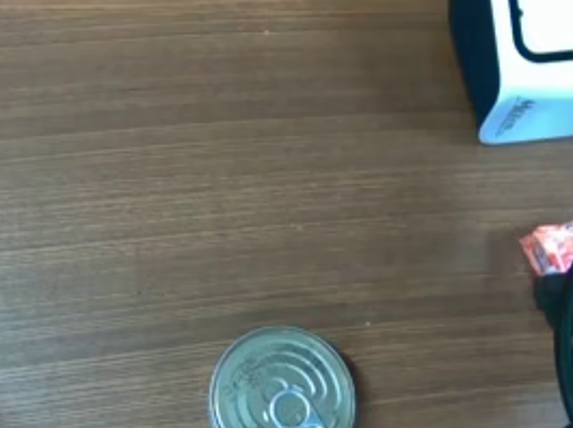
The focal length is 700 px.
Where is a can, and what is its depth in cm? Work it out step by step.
Location: (282, 400)
Endpoints: (210, 402), (353, 402)
Apparent span = 353 - 210 = 143 px
Physical span ≈ 7.4 cm
Distance from the camera = focal length * physical span / apparent span = 700 * 7.4 / 143 = 36.2 cm
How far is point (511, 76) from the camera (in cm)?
40.2
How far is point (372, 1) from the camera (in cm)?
48.6
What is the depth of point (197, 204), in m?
0.428
